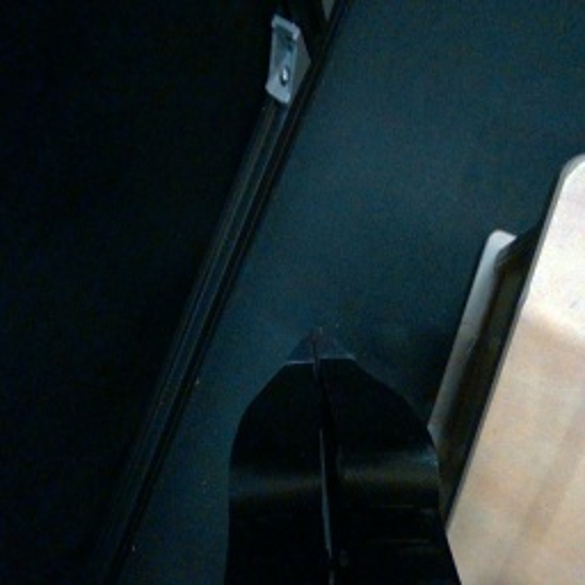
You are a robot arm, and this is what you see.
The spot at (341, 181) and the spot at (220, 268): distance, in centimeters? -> Estimated: 11.6 cm.
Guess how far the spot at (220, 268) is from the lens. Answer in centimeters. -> Close to 30.6 cm.
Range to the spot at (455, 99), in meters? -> It's about 0.284 m away.
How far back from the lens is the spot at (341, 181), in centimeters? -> Somewhere near 30.1 cm.
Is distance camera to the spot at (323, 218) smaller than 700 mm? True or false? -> True
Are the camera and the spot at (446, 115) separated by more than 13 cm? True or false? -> True
